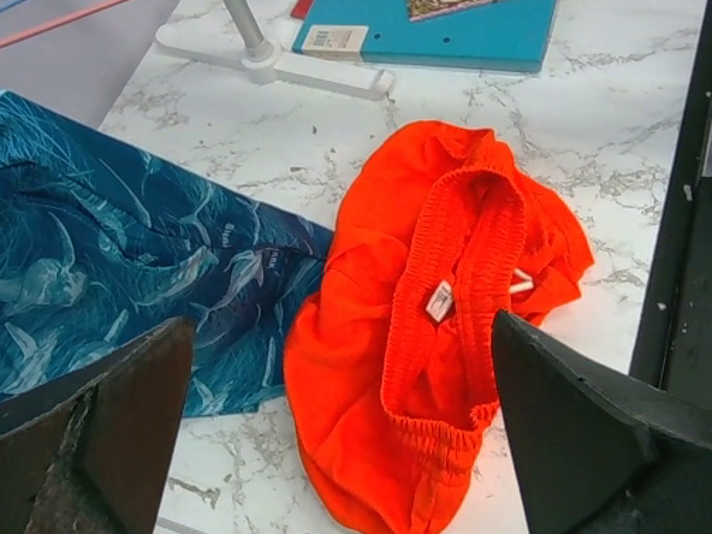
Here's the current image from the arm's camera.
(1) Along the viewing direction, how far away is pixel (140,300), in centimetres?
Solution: That's 36.0 centimetres.
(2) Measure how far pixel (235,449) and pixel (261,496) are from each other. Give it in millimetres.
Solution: approx 50 millimetres
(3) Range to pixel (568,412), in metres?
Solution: Around 0.098 metres.
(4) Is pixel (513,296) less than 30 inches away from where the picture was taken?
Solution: yes
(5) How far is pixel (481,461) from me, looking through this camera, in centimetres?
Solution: It's 47.1 centimetres away.
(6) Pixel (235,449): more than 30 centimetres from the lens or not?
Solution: yes
